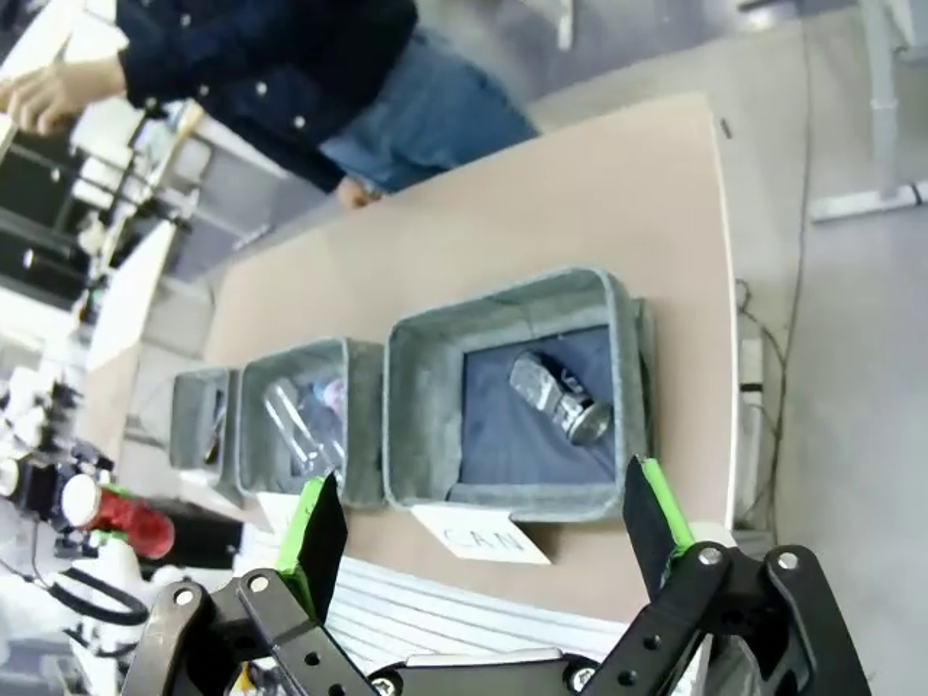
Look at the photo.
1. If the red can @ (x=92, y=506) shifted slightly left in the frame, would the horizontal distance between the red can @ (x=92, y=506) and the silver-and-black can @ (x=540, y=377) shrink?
no
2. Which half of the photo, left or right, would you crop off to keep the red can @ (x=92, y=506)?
right
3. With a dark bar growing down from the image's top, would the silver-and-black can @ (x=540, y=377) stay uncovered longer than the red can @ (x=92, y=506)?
no
